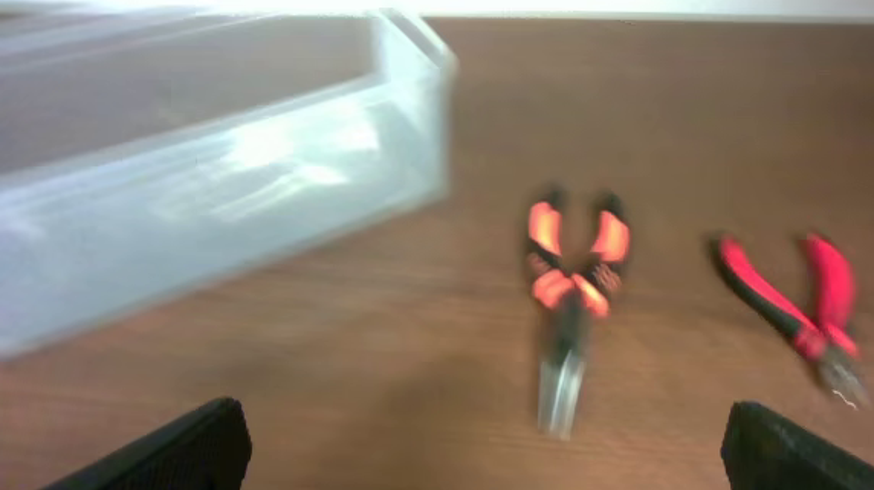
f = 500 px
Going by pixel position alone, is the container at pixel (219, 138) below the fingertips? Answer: no
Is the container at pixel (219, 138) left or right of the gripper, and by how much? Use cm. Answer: left 12.7cm
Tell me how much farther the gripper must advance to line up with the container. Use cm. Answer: 16.1cm
